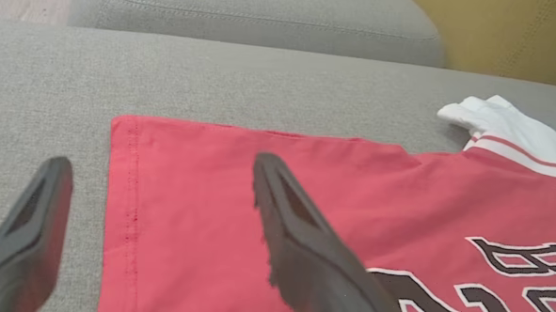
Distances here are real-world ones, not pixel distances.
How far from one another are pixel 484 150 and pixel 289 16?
35.6 cm

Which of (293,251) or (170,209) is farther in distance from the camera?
(170,209)

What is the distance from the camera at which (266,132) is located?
0.331 meters

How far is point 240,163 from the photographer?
302 millimetres

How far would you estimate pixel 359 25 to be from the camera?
0.696m

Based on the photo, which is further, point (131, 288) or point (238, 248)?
point (238, 248)

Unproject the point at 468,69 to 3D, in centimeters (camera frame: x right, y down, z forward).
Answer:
(29.0, -13.8, 80.1)

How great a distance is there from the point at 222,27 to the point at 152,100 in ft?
1.006

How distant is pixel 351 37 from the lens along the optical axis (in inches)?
27.18

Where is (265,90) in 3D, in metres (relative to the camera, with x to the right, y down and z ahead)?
(-0.011, -0.056, 0.399)

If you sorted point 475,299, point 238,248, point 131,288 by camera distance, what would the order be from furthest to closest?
point 475,299 → point 238,248 → point 131,288

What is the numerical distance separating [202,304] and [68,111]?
0.169m

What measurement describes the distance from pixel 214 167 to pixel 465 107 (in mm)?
244

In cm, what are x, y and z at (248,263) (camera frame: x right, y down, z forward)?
(-1.6, 5.7, 25.1)

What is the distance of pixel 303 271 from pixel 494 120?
1.243ft

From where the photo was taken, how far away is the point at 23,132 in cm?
27.2

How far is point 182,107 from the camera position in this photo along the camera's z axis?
1.121 ft

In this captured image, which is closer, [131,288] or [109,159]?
[131,288]

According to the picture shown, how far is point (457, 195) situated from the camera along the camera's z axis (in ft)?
1.123

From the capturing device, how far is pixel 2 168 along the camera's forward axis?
0.246 metres

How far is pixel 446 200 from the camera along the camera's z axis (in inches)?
13.18

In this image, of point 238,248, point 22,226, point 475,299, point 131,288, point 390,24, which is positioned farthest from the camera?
point 390,24

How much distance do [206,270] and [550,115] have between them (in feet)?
1.375
